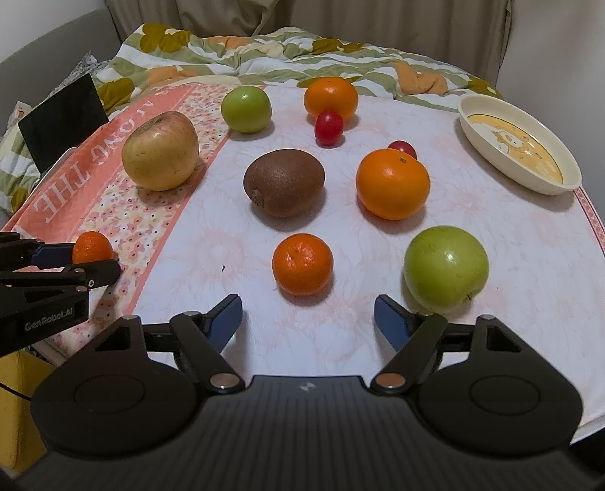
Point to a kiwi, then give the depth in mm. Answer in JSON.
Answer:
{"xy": [284, 182], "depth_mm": 189}

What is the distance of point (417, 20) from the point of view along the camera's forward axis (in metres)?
1.02

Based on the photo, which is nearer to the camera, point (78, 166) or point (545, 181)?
point (545, 181)

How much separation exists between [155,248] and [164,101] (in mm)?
263

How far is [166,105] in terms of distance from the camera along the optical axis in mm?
333

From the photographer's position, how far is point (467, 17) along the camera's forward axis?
92.6 centimetres

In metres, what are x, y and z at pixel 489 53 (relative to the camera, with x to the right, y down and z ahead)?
(0.927, -0.905, 0.982)

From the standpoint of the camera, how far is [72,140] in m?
0.62

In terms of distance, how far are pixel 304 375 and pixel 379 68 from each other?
881 mm

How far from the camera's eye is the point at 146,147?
18.7cm

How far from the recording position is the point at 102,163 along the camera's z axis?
0.866 ft

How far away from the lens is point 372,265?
0.621 ft

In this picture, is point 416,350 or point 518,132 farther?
point 518,132

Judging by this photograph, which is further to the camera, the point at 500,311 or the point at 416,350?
the point at 500,311

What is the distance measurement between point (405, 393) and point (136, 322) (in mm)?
83

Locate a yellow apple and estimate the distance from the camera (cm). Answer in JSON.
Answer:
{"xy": [161, 150], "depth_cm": 19.2}

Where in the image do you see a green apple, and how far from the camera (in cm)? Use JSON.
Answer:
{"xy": [446, 269], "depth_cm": 14.1}

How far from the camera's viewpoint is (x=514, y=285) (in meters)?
0.18

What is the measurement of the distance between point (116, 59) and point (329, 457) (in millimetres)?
1304

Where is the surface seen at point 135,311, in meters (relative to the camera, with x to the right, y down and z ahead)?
(-0.116, 0.054, 0.162)

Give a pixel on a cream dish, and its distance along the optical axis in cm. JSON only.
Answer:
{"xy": [518, 144], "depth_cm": 29.8}
